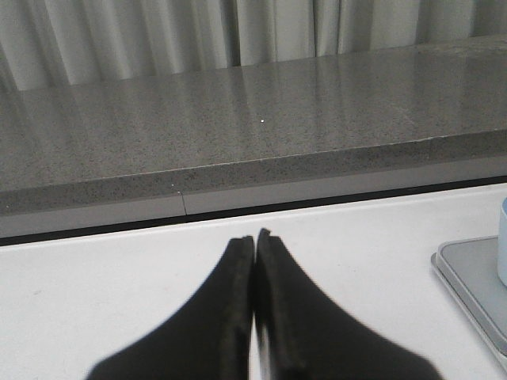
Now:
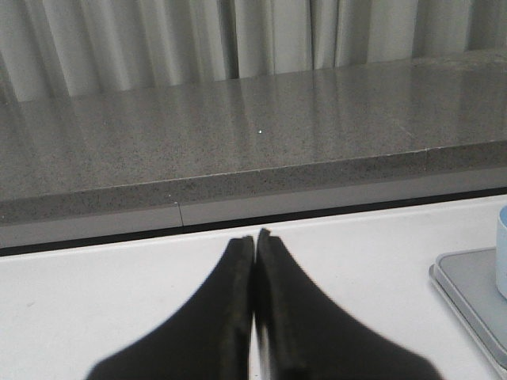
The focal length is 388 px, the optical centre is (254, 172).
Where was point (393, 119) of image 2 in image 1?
[396, 107]
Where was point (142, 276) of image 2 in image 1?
[146, 265]
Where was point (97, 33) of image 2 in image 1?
[98, 21]
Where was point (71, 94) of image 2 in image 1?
[72, 83]
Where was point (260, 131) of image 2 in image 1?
[262, 120]
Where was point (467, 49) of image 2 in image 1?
[472, 35]
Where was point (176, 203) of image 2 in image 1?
[179, 193]
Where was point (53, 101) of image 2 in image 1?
[54, 90]
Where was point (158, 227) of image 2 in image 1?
[161, 216]
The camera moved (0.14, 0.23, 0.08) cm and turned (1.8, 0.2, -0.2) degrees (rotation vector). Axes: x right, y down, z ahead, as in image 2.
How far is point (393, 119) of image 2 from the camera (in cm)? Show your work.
Match in image 1: (396, 107)
Lens distortion: small
With the camera's turn undone = (396, 107) rotated by (-1.8, -0.2, 0.2) degrees = (394, 120)
Parallax in x = 394 − 393 = 1 px, too small to triangulate
Estimated depth ≈ 70.0 cm
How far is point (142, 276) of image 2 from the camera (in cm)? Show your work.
Match in image 1: (146, 265)
Lens distortion: small
With the camera's turn undone = (146, 265) rotated by (-1.8, -0.2, 0.2) degrees = (143, 278)
Parallax in y = 278 − 276 = 2 px, too small to triangulate
Estimated depth ≈ 52.3 cm
